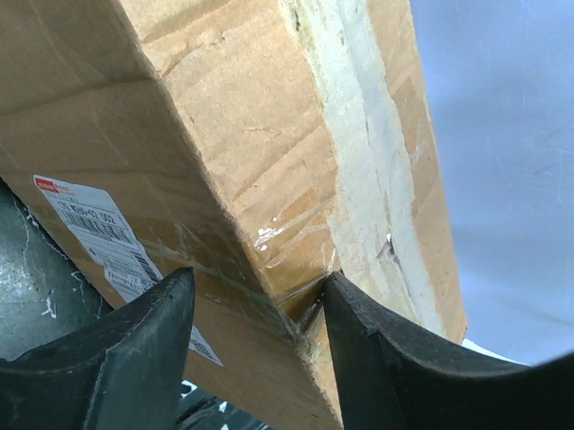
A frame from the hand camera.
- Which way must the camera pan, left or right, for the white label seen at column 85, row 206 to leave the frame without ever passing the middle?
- Right
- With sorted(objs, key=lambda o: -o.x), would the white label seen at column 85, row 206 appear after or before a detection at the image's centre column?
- After
